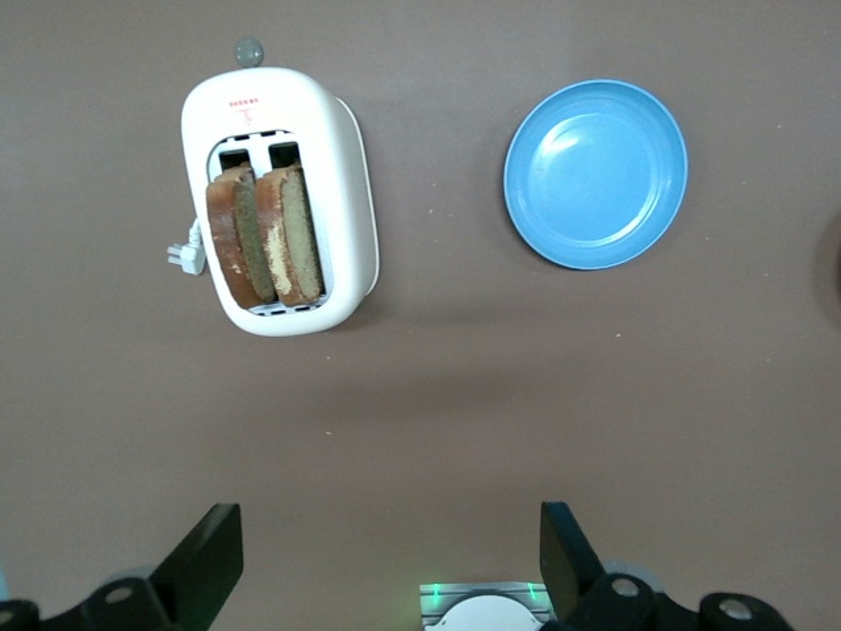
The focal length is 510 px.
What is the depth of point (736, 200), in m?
0.57
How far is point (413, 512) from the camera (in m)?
0.68
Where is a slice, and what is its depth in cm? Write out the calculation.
Position in the image: (287, 235)
Edge pixels: (275, 170), (300, 304)
Apparent size = √((300 - 275)² + (304 - 170)²) = 136 px
True size ≈ 10.1 cm
Distance from the camera = focal length · true size / apparent size = 510 · 10.1 / 136 = 37.9 cm
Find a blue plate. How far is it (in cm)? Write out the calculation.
Position in the image: (597, 164)
Edge pixels: (527, 242), (663, 106)
Apparent size = √((663 - 527)² + (242 - 106)²) = 192 px
True size ≈ 19.7 cm
Distance from the camera = focal length · true size / apparent size = 510 · 19.7 / 192 = 52.3 cm
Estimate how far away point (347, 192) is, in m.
0.43
